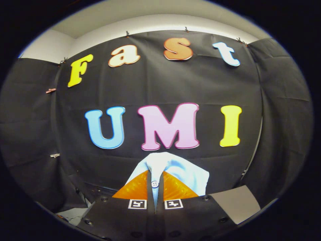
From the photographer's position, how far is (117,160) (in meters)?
0.67

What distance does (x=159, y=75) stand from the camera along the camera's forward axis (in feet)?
2.01

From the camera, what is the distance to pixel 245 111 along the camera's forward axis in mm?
573

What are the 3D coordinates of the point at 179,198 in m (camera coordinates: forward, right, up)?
(0.069, 0.018, -0.075)

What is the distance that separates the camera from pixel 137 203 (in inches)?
2.24

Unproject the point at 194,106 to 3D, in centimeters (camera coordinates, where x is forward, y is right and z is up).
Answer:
(60.7, 19.6, 9.3)

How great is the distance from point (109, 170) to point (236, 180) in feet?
3.40

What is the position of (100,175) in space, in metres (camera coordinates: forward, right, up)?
(0.691, -0.484, -0.512)

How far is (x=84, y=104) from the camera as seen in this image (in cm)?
65.9

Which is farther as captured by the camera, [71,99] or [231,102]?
[71,99]

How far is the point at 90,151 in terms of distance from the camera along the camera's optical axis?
67.9 centimetres

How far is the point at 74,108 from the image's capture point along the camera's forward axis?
0.67 meters

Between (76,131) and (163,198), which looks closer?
(163,198)

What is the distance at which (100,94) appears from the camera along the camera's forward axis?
646mm

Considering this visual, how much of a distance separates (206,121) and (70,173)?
1352 mm

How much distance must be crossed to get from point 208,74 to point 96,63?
32.44 inches

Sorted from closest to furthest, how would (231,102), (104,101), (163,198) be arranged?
(163,198), (231,102), (104,101)

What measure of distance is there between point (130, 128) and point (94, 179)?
669mm

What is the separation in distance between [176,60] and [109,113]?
576 mm

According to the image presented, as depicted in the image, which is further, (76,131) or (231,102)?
(76,131)

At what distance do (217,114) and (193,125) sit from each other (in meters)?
0.17

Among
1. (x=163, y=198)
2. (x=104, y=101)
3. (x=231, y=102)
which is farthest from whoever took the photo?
(x=104, y=101)

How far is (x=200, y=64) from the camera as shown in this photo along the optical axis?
0.58 m
